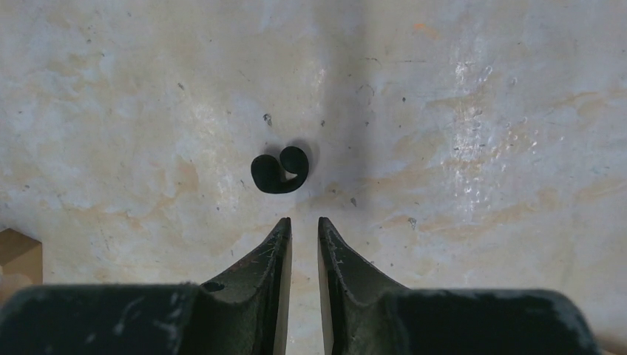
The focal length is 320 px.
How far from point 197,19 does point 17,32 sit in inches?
3.79

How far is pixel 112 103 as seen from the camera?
0.526 feet

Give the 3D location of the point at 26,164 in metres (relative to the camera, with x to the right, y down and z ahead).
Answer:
(-0.171, -0.009, 0.188)

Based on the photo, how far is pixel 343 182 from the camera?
0.502 ft

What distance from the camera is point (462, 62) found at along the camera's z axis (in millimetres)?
123

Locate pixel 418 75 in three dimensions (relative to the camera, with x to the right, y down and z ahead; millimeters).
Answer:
(42, -42, 128)

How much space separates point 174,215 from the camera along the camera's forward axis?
0.597 feet

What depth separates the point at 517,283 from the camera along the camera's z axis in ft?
0.515

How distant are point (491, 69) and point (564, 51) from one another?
24 millimetres

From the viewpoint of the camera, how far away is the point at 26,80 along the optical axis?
0.164 metres

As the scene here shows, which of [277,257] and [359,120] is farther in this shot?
[359,120]

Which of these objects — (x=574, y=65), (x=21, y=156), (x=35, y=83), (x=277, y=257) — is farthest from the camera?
(x=21, y=156)

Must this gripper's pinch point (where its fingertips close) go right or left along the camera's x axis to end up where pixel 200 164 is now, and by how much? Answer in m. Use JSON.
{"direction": "left", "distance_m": 0.054}

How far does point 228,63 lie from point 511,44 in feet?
0.373

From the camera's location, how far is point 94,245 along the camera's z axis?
20.6 cm

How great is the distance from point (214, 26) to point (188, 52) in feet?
0.058

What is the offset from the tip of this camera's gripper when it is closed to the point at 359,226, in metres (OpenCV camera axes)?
(0.027, 0.003, 0.012)

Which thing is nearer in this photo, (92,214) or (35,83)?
(35,83)

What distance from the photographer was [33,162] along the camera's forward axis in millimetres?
186

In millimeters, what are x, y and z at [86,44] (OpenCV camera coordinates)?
(-108, -64, 150)

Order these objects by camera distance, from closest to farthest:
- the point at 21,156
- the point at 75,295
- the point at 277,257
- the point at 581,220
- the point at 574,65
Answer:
the point at 75,295, the point at 277,257, the point at 574,65, the point at 581,220, the point at 21,156

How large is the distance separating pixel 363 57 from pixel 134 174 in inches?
5.37

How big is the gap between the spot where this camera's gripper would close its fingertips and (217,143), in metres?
0.059

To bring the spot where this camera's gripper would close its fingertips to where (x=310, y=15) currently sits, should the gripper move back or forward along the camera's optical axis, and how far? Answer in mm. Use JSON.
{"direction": "back", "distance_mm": 22}

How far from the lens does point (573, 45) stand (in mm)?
114

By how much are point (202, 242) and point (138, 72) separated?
0.096 metres

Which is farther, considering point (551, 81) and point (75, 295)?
point (551, 81)
